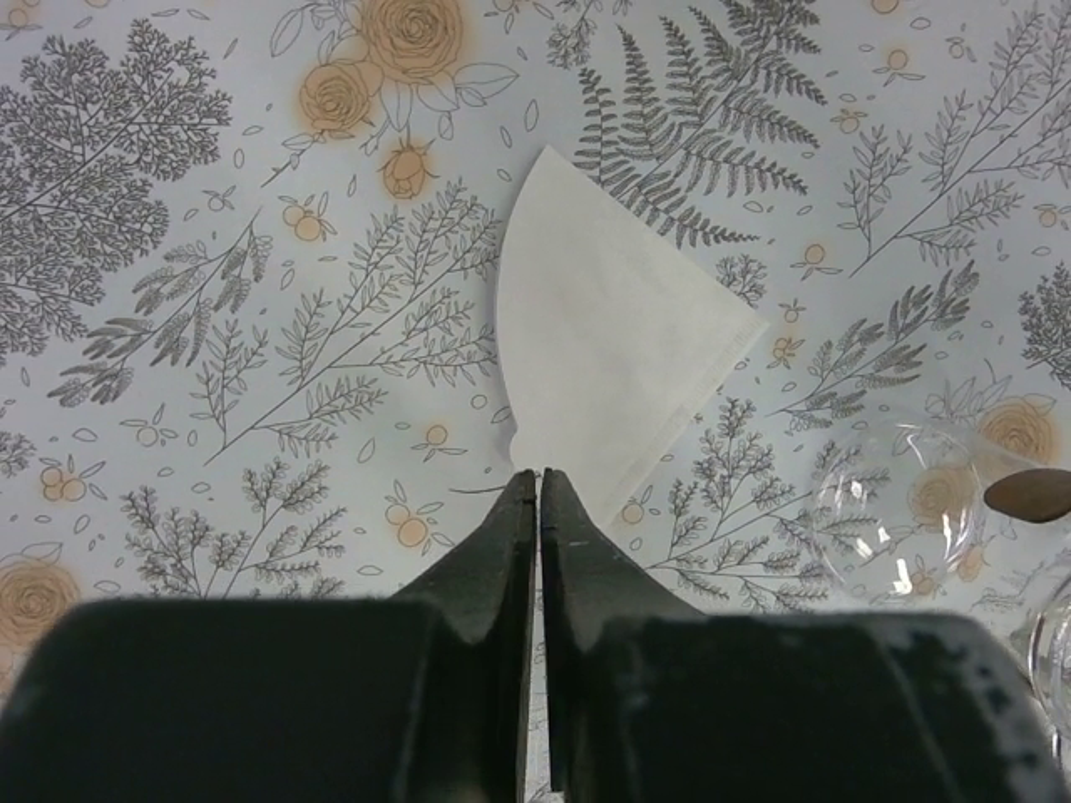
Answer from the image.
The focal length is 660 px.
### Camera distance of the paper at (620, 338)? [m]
Approximately 0.274 m

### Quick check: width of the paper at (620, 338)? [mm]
Approximately 99 mm

